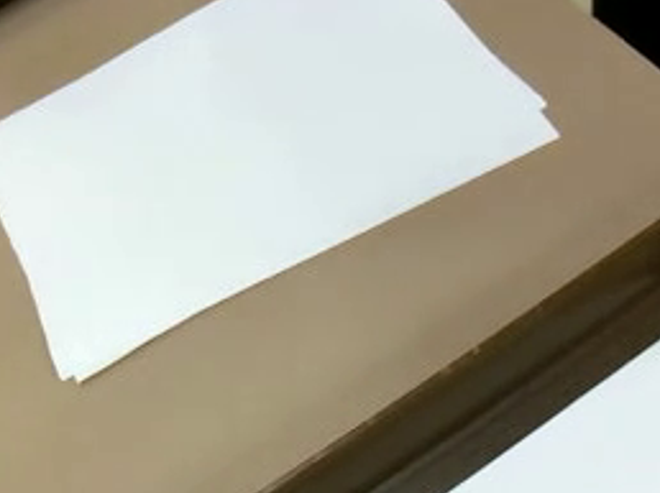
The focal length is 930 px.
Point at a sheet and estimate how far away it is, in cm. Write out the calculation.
Position in the image: (328, 95)
Edges: (19, 255), (466, 28)
Apparent size = √((466 - 19)² + (255 - 28)²) = 501 px
Physical size ≈ 29.5 cm
Distance = focal length · physical size / apparent size = 930 · 29.5 / 501 = 54.8 cm
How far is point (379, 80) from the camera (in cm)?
51.8
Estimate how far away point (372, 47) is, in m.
0.533
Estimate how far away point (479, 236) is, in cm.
45.6
